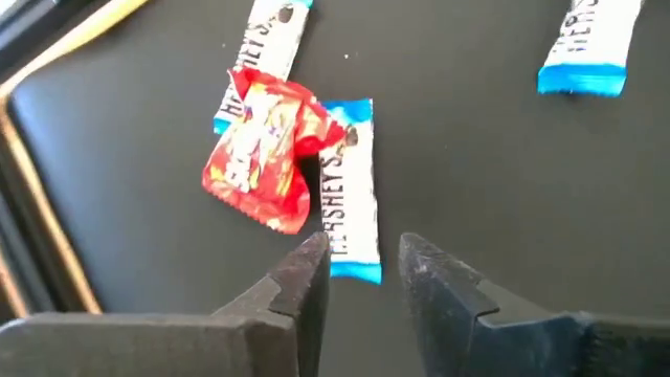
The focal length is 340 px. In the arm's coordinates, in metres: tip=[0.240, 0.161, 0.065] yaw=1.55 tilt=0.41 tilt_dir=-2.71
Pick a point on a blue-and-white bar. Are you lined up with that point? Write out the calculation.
Blue-and-white bar: at (349, 216)
Spot straight below the gripper: (382, 230)
Error right in the image ≈ -0.016 m
Error up in the image ≈ 0.008 m
Image right, in the arm's axes = (cos(yaw), sin(yaw)) = (cos(1.55), sin(1.55)) = (0.021, 1.000)
Image up, in the arm's axes = (-sin(yaw), cos(yaw)) = (-1.000, 0.021)
Move = error right × image right + error up × image up = -0.016 × (0.021, 1.000) + 0.008 × (-1.000, 0.021) = (-0.008, -0.016) m
Goal = tip + move = (0.240, 0.161) + (-0.008, -0.016) = (0.232, 0.145) m
Distance to move = √((-0.008)² + (-0.016)²) = 0.018 m
Lined up (within 0.02 m)? 0.018 < 0.02, so yes
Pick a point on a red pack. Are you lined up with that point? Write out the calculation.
Red pack: at (267, 153)
Spot straight below the gripper: (382, 230)
Error right in the image ≈ -0.055 m
Error up in the image ≈ 0.039 m
Image right, in the arm's axes = (cos(yaw), sin(yaw)) = (cos(1.55), sin(1.55)) = (0.021, 1.000)
Image up, in the arm's axes = (-sin(yaw), cos(yaw)) = (-1.000, 0.021)
Move = error right × image right + error up × image up = -0.055 × (0.021, 1.000) + 0.039 × (-1.000, 0.021) = (-0.040, -0.054) m
Goal = tip + move = (0.240, 0.161) + (-0.040, -0.054) = (0.200, 0.107) m
Distance to move = √((-0.040)² + (-0.054)²) = 0.067 m
Lined up (within 0.02 m)? 0.067 ≥ 0.02, so no
